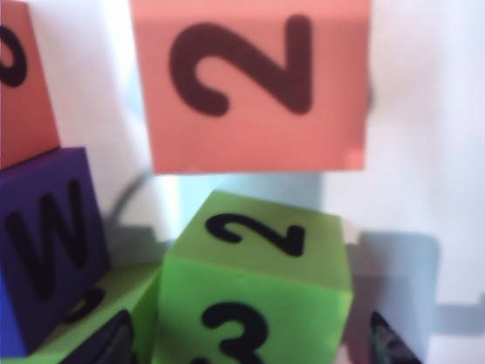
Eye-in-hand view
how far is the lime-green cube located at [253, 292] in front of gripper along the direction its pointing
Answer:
About 9 mm.
